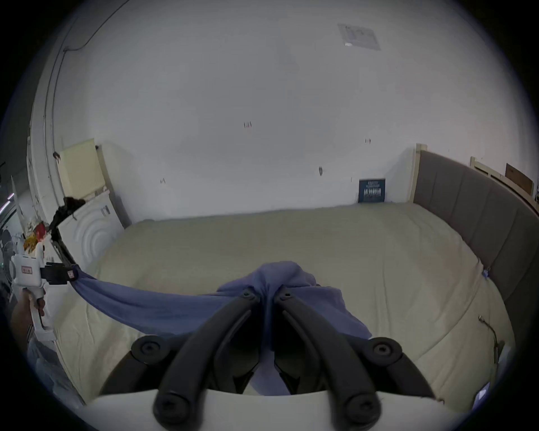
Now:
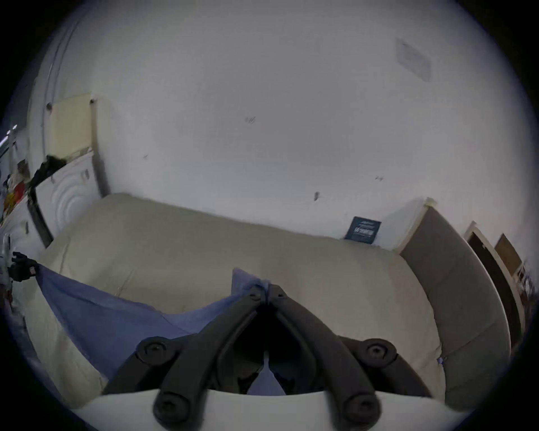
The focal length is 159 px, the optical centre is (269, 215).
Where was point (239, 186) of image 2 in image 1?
[252, 181]
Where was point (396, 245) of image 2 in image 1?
[408, 196]
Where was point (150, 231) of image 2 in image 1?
[181, 239]
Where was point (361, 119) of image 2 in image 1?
[334, 97]
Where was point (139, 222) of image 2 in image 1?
[168, 236]
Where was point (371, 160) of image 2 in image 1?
[355, 126]
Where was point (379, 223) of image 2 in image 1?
[383, 180]
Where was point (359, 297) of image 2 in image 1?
[385, 239]
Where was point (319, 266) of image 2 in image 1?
[341, 225]
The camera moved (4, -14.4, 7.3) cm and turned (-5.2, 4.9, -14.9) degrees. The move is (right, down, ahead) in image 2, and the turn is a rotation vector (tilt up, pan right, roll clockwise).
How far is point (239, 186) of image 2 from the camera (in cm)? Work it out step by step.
Match in image 1: (252, 181)
Lens distortion: small
With the camera's turn undone = (252, 181) rotated by (5.2, -4.9, 14.9) degrees = (249, 160)
Disparity in y = 160 - 186 = -26 px
Pixels from centre = 160 - 215 = -55 px
Depth = (focal length * move down - pixels from centre * move ahead) / disparity = (159 * (-14.4) - (-55) * 7.3) / (-26) = (-2289.6 - (-401.5)) / (-26) = -1888.1 / (-26) = 72.6 cm
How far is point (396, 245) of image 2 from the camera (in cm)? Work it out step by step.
Match in image 1: (408, 196)
Lens distortion: too large to triangulate
Depth by eye: about 74.3 cm
